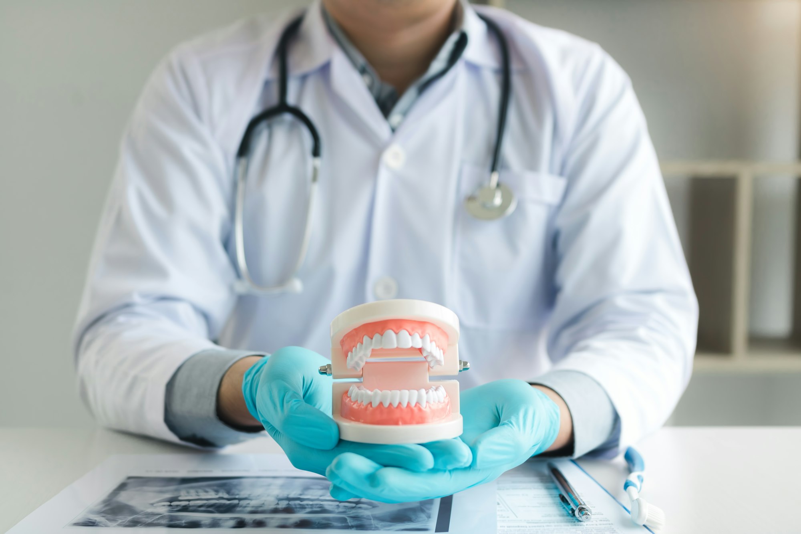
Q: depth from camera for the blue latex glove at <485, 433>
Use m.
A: 0.580 metres.
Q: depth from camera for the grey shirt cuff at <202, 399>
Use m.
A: 0.704 metres.
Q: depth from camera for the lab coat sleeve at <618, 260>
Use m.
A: 0.869 metres.
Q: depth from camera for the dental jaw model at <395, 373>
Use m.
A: 0.582 metres.
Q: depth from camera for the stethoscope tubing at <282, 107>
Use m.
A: 0.894 metres.
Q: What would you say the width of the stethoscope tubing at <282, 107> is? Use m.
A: 0.261 metres.
